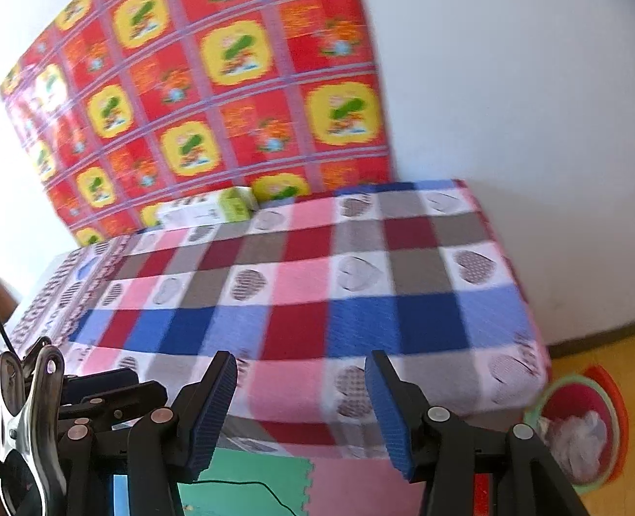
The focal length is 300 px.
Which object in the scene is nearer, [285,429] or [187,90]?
[285,429]

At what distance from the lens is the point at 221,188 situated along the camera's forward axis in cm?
57.4

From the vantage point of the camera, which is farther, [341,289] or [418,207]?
[418,207]

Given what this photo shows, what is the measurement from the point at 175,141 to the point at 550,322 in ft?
3.758

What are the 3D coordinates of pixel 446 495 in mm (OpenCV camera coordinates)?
(29, 50, 45)

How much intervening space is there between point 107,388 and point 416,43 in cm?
55.1

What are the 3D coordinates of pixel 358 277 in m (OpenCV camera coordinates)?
(0.050, 0.024, 0.361)

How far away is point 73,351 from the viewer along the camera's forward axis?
0.365 metres

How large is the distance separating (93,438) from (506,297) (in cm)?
35.7

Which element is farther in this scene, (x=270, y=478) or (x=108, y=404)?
(x=270, y=478)

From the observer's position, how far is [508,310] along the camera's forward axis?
272 mm

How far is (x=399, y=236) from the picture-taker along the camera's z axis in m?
0.408

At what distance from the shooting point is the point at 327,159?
520 millimetres

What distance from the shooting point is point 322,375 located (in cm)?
27.1

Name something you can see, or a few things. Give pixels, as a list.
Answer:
- thin black cable [275,496]

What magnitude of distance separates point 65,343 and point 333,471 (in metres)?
0.844

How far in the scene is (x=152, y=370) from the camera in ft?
1.022

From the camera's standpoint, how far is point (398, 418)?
0.076 meters
